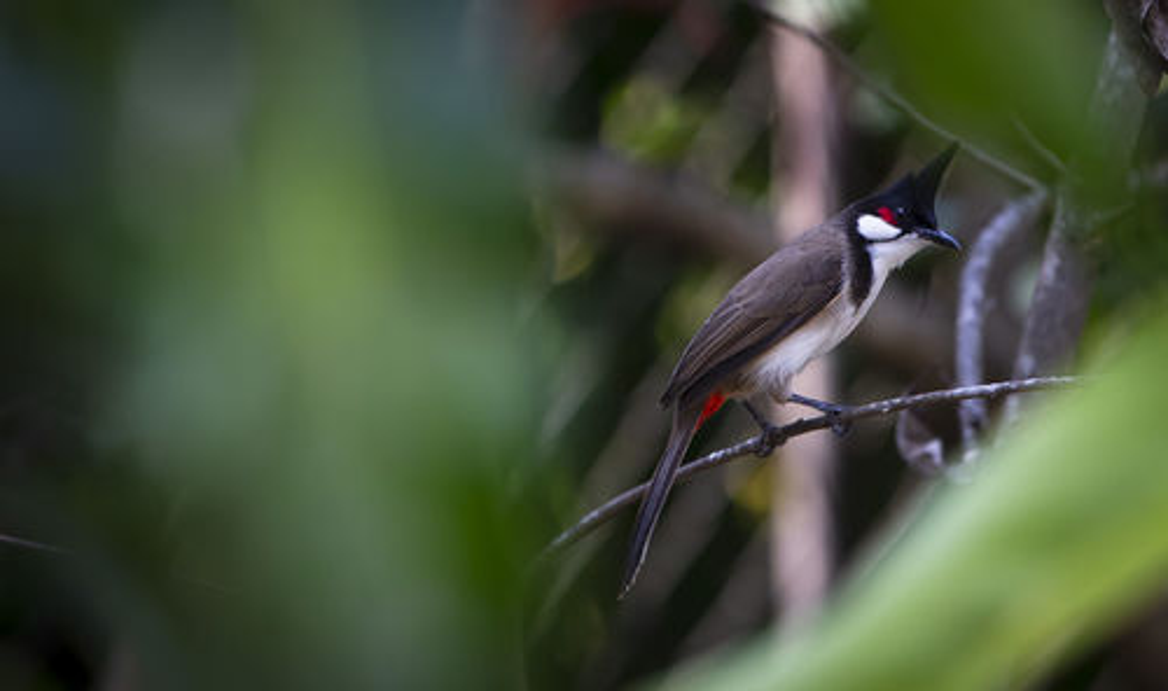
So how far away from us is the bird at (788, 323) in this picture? ~835 mm
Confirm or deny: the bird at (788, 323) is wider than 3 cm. yes
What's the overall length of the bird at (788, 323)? ~213 mm
